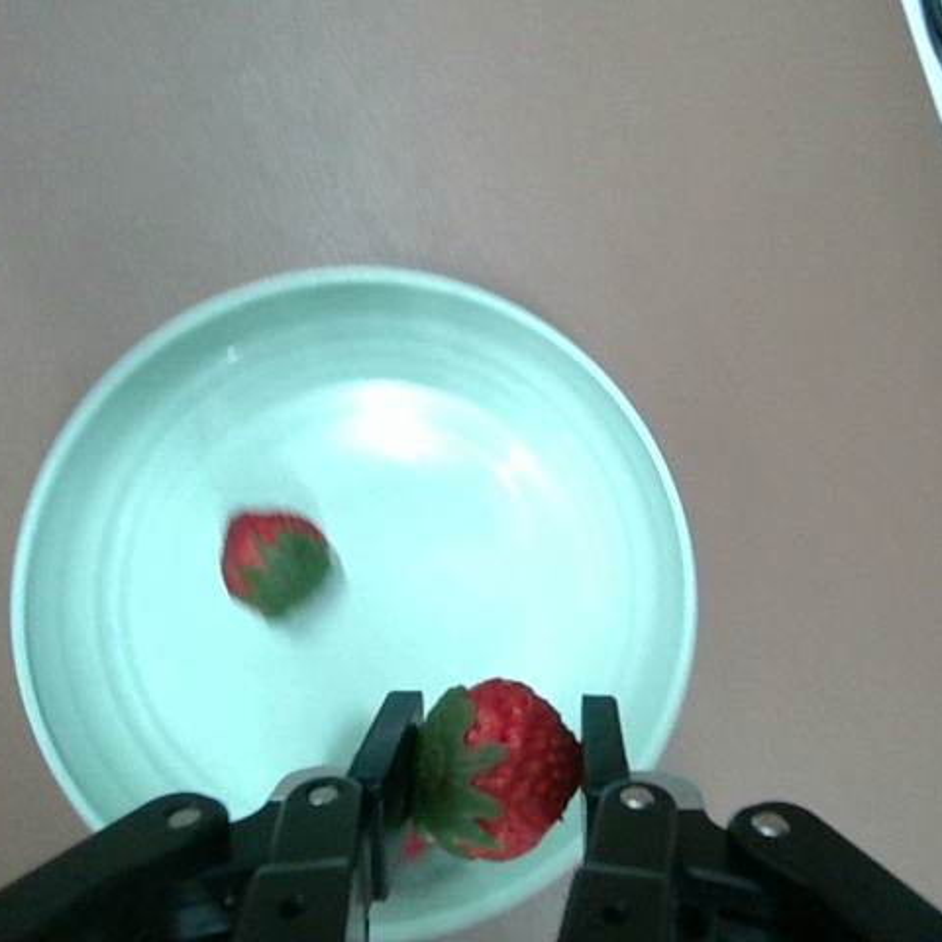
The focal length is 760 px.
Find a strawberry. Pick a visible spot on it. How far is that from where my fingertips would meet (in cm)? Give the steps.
Where the fingertips would meet: pixel (500, 767), depth: about 16.4 cm
Strawberry: pixel (499, 756), depth: about 13.6 cm
Ahead = object depth - fingertip depth = 13.6 - 16.4 = -2.8 cm
Right of the fingertips: about 0.2 cm
Down from the fingertips: about -1.2 cm
Distance = sqrt(ahead^2 + right^2 + down^2) = sqrt((-2.8)^2 + 0.2^2 + (-1.2)^2) = 3.1 cm
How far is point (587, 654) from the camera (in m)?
0.253
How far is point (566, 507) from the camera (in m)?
0.255
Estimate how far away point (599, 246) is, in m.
0.264
